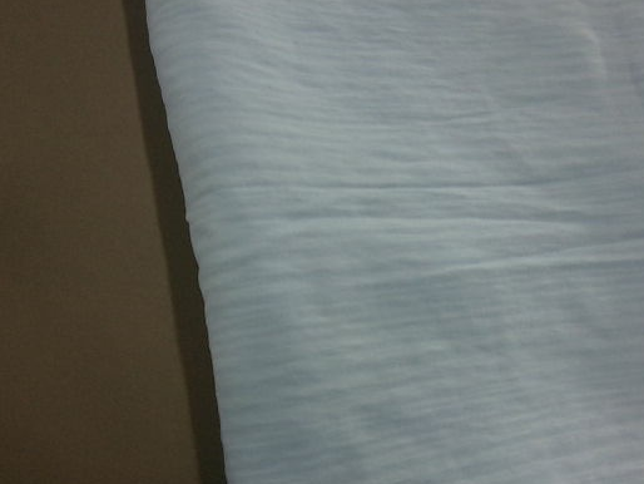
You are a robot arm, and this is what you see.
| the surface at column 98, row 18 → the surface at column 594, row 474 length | 220mm |
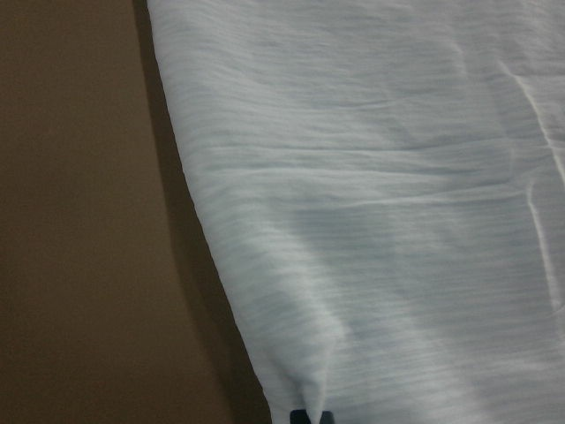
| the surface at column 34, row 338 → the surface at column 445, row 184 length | 201mm |
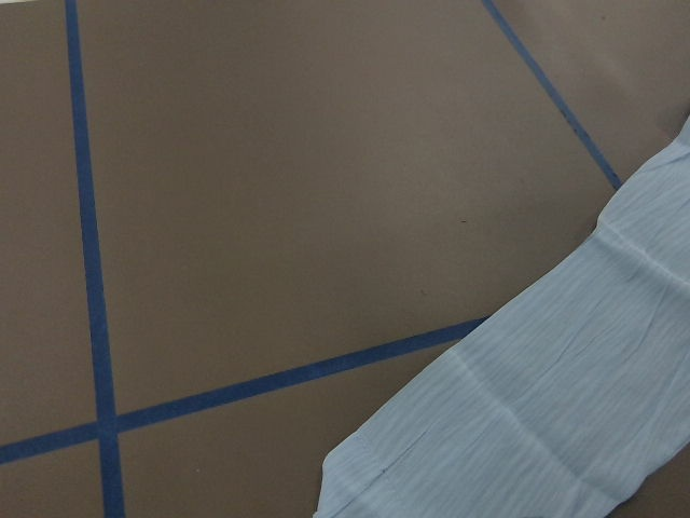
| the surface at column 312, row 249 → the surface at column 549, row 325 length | 169mm |
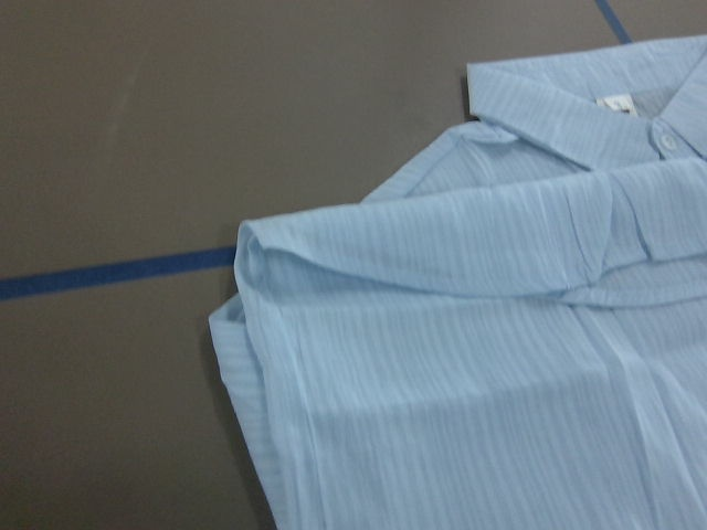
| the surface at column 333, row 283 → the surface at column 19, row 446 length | 138mm |
